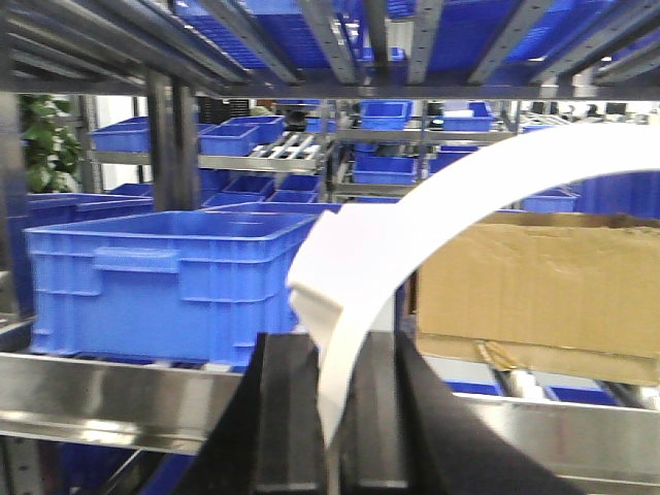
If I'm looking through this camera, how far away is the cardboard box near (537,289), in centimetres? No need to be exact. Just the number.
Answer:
64
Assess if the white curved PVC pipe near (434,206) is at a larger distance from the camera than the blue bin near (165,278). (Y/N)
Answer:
N
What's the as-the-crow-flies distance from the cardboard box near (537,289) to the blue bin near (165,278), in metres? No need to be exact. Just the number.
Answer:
0.46
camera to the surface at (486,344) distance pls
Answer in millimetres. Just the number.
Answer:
665
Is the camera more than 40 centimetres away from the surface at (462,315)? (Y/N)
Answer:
Y
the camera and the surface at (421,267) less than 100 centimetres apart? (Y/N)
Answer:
Y
